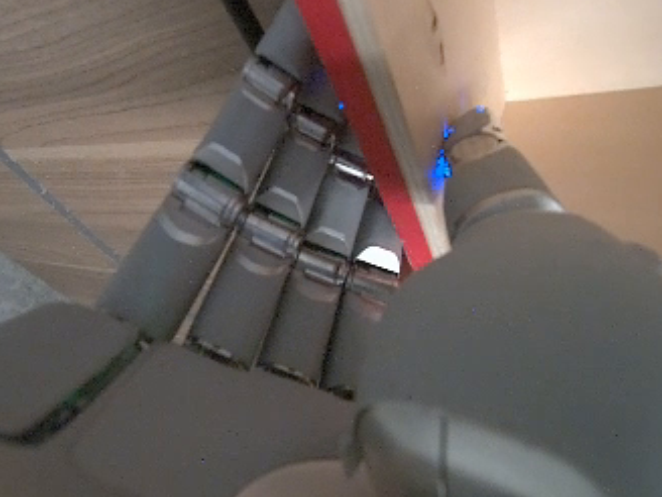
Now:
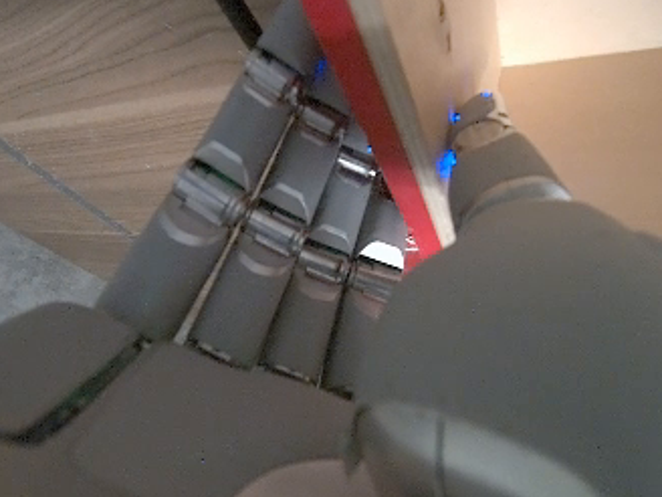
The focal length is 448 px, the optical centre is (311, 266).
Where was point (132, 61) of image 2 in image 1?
[182, 100]
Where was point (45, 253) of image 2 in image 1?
[38, 284]
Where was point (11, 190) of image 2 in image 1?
[15, 217]
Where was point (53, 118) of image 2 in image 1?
[80, 148]
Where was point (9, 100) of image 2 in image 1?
[36, 125]
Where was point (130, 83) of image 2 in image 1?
[174, 123]
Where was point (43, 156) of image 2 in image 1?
[59, 186]
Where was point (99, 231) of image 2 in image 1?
[103, 268]
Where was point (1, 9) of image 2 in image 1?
[50, 32]
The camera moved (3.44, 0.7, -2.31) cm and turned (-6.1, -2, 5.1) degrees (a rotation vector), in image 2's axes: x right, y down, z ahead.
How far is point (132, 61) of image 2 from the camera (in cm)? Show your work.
Same point in image 1: (182, 100)
Lens distortion: small, but non-square pixels can throw off triangulation
Depth by eye ~ 27.1 cm
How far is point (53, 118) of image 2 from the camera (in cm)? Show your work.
Same point in image 1: (80, 148)
Lens distortion: small, but non-square pixels can throw off triangulation
Depth by eye ~ 34.9 cm
